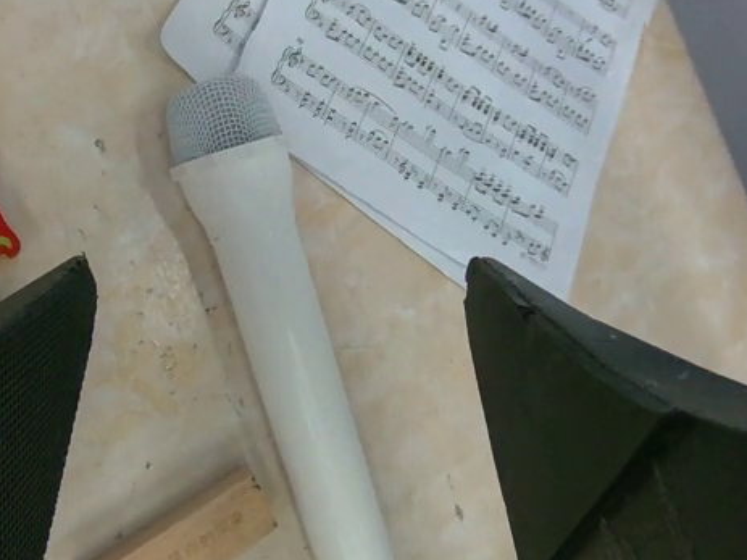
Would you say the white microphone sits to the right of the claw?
No
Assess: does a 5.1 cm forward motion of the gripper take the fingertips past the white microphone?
No
